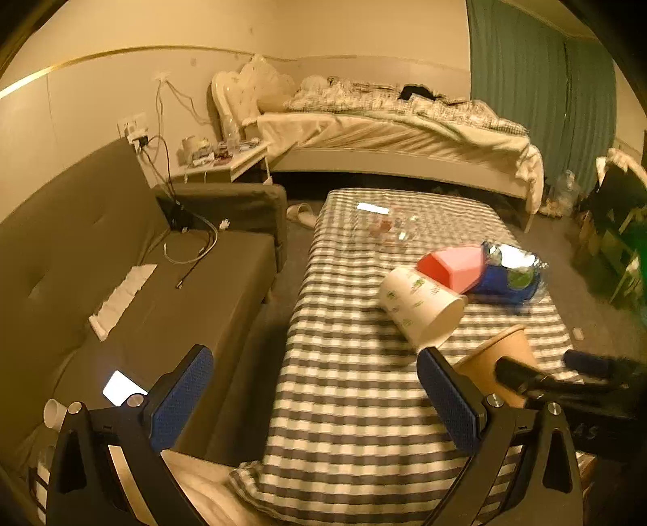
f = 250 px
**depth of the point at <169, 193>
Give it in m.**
The depth is 0.807m.

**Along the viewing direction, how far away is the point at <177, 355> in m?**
About 0.483m from the camera.

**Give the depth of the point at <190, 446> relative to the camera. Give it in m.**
I'd say 0.391m.

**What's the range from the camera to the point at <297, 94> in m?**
1.393m or so.

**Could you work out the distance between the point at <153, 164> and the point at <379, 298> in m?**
approx 1.140m

